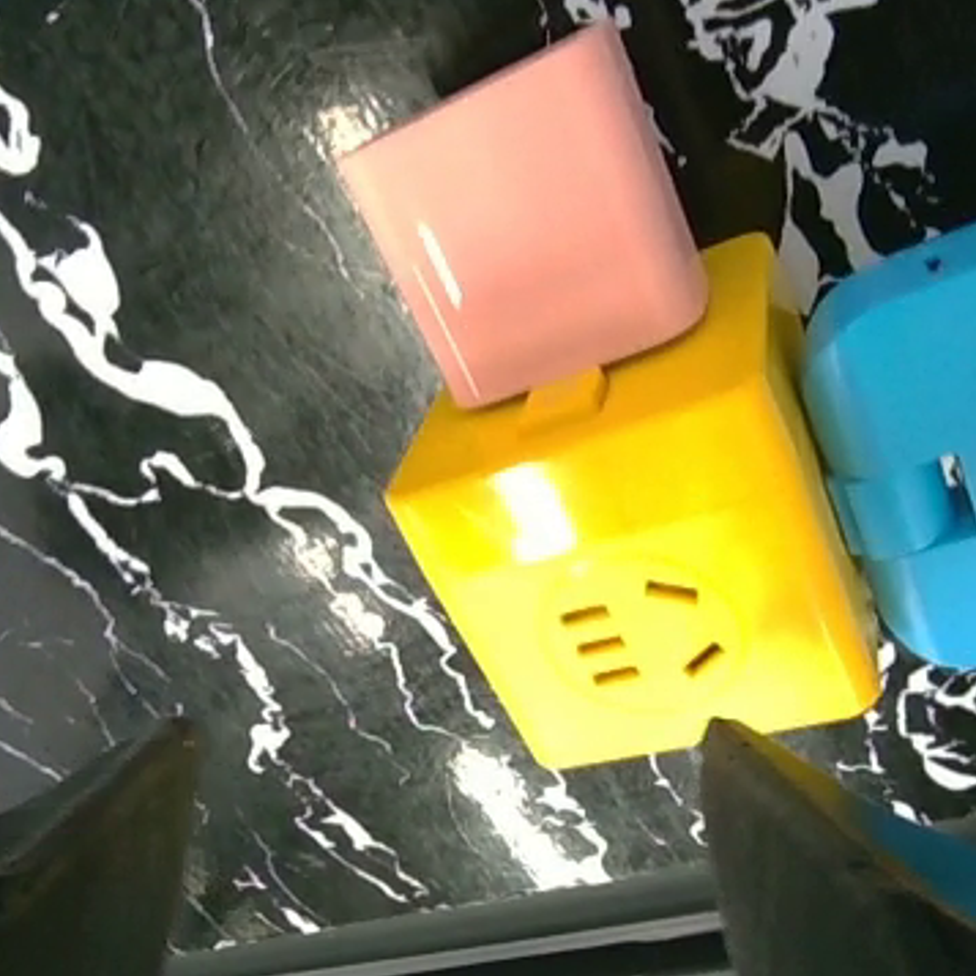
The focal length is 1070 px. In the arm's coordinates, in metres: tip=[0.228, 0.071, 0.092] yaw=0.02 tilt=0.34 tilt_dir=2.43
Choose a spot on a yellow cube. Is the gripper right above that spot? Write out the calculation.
Yellow cube: at (624, 534)
Going straight down, the gripper lands at: (487, 626)
Gap right in the picture ≈ 0.020 m
Gap up in the picture ≈ 0.021 m
Picture right, in the arm's axes = (cos(yaw), sin(yaw)) = (cos(0.02), sin(0.02)) = (1.000, 0.020)
Picture up, in the arm's axes = (-sin(yaw), cos(yaw)) = (-0.020, 1.000)
Move = gap right · picture right + gap up · picture up = 0.020 · (1.000, 0.020) + 0.021 · (-0.020, 1.000) = (0.020, 0.021) m
Goal = tip + move = (0.228, 0.071) + (0.020, 0.021) = (0.248, 0.092) m
Length of the move = √(0.020² + 0.021²) = 0.029 m
Lined up (within 0.02 m)? 0.029 ≥ 0.02, so no
